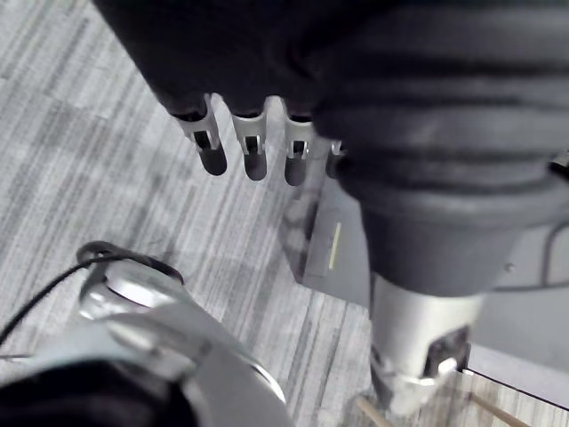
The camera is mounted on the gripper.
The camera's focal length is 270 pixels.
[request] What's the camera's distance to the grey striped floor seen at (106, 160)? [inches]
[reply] 20.4
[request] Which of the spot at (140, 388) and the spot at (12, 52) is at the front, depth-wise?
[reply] spot at (140, 388)
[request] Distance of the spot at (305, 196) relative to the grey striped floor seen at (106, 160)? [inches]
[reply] 16.7
